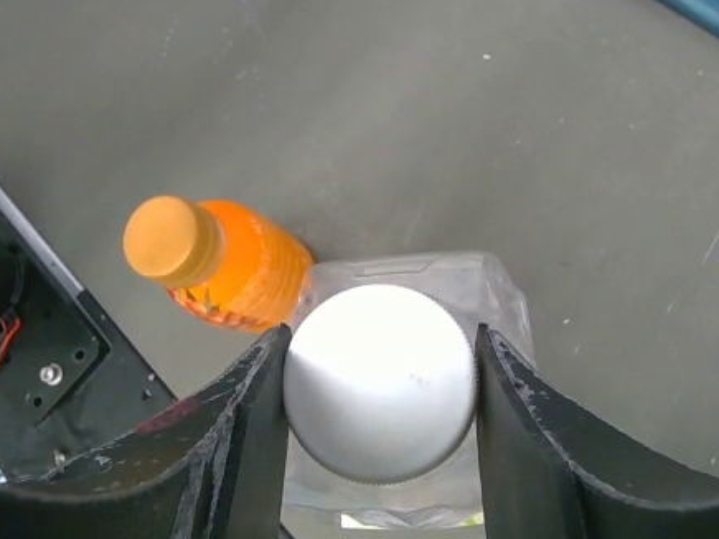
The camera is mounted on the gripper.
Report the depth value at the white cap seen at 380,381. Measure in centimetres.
12.7 cm
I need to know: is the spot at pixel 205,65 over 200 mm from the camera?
yep
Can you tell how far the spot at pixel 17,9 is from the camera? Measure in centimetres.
52.5 cm
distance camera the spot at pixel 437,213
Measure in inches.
15.0 in
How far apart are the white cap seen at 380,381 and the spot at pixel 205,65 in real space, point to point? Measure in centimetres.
38.4 cm
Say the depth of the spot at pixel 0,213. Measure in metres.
0.476 m
